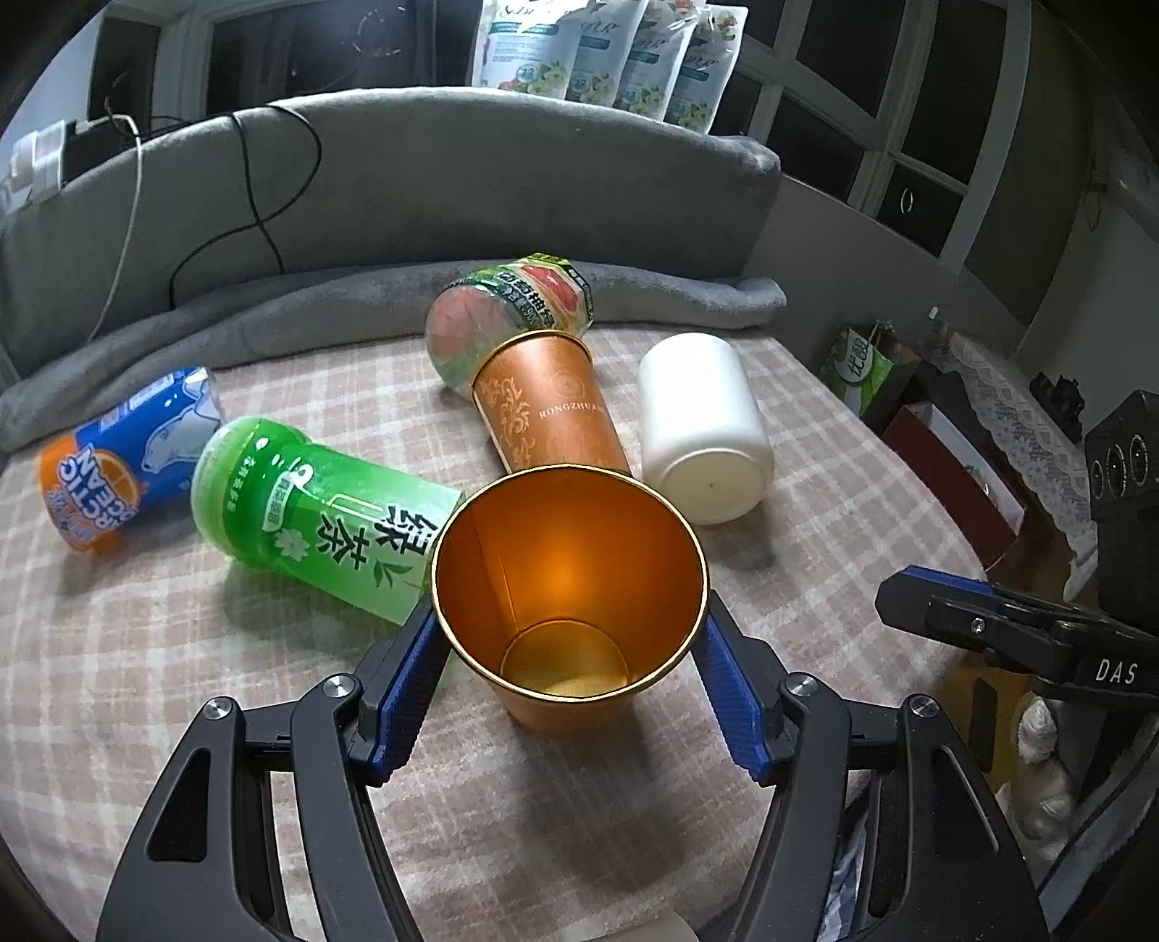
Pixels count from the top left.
(1) Choose right or left: which side of the white cup is the green tea bottle on in the image?
[a] left
[b] right
Solution: a
(2) Is the white cup too wide for a 9 cm grip?
[a] Yes
[b] No
Solution: b
